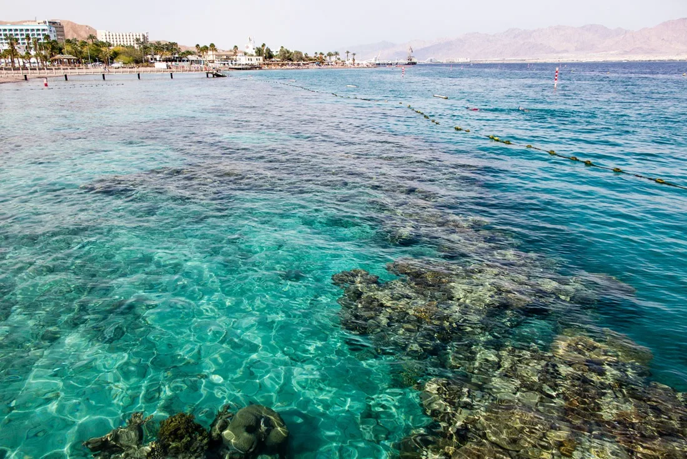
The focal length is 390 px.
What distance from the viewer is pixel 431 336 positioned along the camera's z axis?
32.6 ft

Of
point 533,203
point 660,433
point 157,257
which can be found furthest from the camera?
point 533,203

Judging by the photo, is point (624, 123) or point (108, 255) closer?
point (108, 255)

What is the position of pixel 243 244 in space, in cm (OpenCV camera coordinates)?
(-379, 57, 1494)

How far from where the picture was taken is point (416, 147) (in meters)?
31.1

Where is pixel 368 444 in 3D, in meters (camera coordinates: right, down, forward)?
(0.46, 4.04, 7.38)

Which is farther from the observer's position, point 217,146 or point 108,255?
point 217,146

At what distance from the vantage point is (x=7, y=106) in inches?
1988

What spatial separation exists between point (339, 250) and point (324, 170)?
36.1ft

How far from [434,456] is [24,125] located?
46.6m

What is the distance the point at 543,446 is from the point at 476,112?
49.3m

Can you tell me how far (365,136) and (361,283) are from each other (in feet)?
82.9

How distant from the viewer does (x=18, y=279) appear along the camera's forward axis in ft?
39.9

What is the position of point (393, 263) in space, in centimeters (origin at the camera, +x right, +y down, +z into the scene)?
(172, 117, 1344)

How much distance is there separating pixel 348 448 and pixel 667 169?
94.5 feet

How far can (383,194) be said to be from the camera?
65.7 ft

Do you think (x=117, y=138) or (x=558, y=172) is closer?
(x=558, y=172)

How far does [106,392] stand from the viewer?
8.33 m

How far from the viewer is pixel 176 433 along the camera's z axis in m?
7.25

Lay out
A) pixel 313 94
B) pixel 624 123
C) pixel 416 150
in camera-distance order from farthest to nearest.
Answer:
pixel 313 94 → pixel 624 123 → pixel 416 150

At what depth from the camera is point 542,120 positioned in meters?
44.2

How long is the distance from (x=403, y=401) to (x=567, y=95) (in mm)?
79599

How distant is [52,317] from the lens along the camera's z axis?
10578mm
